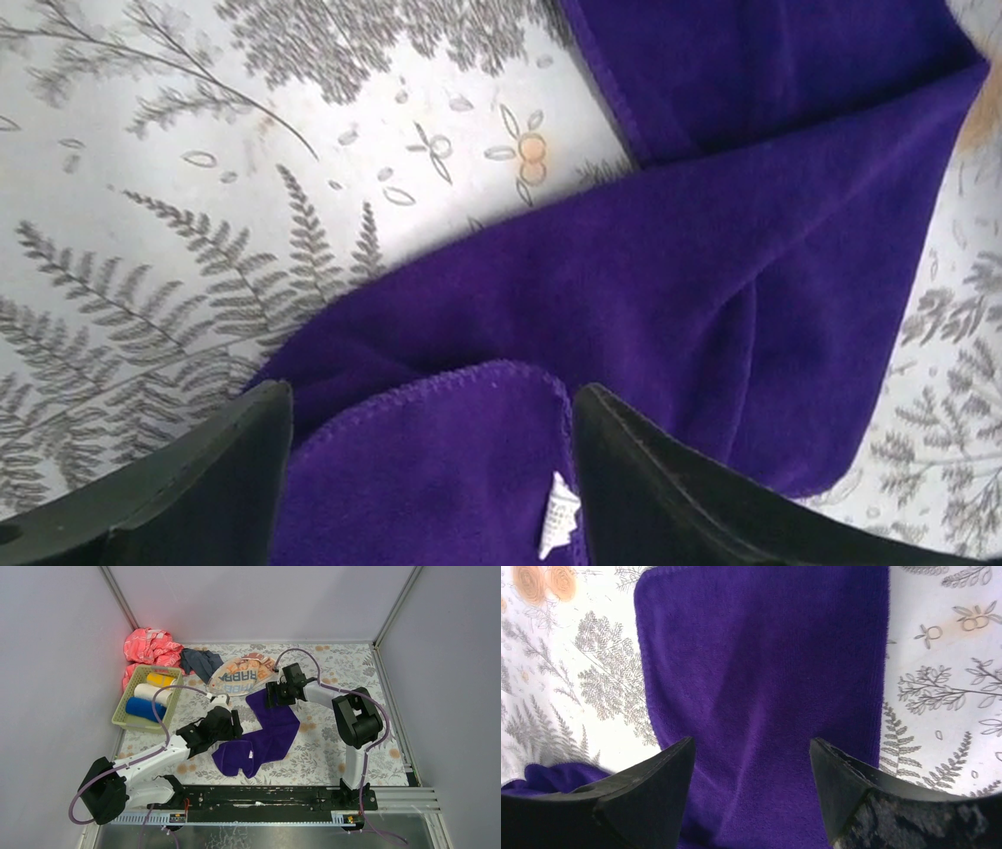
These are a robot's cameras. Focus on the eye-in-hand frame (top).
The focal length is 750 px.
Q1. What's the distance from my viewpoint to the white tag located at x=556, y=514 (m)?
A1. The white tag located at x=556, y=514 is at a depth of 0.243 metres.

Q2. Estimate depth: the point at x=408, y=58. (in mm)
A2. Relative to the camera, the point at x=408, y=58 sits at a depth of 230 millimetres.

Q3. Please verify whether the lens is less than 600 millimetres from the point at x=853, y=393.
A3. Yes.

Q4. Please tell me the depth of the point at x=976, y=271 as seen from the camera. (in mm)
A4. From the lens, the point at x=976, y=271 is about 331 millimetres away.

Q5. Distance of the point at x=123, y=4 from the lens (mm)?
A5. The point at x=123, y=4 appears at a camera distance of 198 millimetres.

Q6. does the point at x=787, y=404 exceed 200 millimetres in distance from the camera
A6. Yes.

